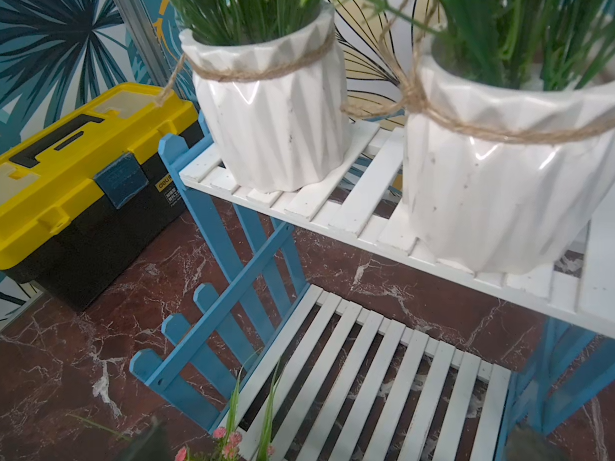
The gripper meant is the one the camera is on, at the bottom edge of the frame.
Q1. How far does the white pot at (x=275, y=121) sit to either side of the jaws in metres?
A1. 0.034 metres to the left.

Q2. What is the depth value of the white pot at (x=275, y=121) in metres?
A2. Maybe 0.180 metres.

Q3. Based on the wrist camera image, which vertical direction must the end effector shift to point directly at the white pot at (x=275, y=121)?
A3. The gripper should go up.

